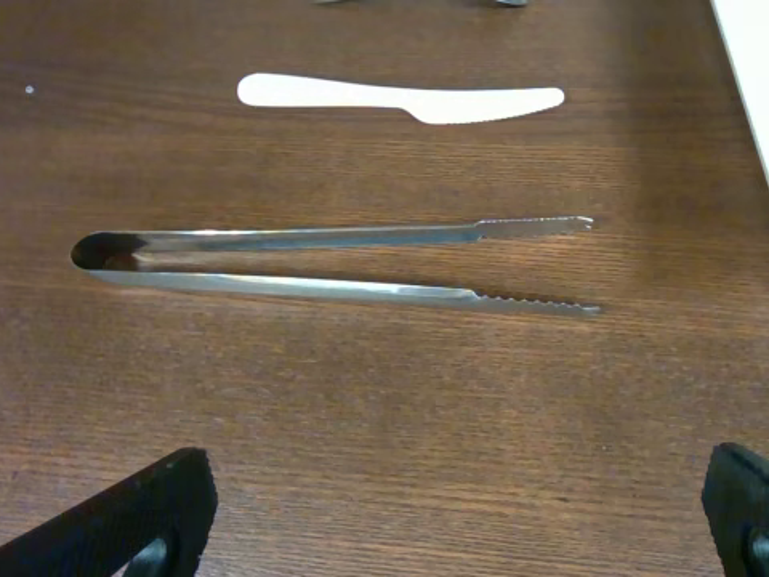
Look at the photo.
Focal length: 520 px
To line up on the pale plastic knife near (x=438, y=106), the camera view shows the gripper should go up.
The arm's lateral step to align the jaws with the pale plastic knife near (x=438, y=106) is 13 mm left.
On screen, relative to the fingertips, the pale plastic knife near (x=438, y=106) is higher.
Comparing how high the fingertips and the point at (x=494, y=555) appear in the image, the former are higher.
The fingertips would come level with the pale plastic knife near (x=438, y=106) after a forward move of 211 mm.
